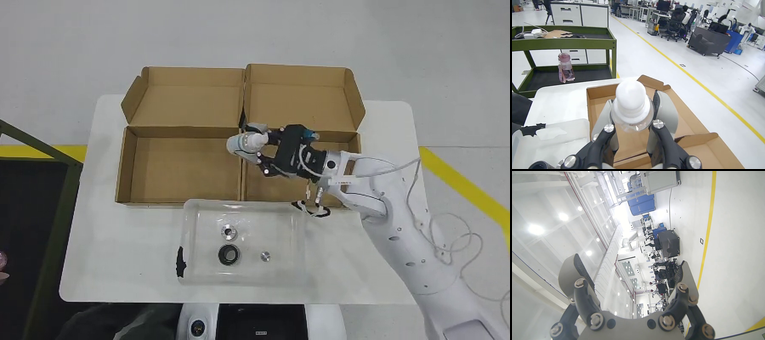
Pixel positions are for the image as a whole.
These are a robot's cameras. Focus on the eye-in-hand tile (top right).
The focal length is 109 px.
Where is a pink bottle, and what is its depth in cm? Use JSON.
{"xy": [566, 69], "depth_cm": 82.4}
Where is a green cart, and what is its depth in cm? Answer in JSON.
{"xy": [556, 45], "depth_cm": 55.7}
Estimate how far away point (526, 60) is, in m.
1.787
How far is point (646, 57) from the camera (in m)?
2.390
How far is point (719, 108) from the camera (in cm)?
149.1
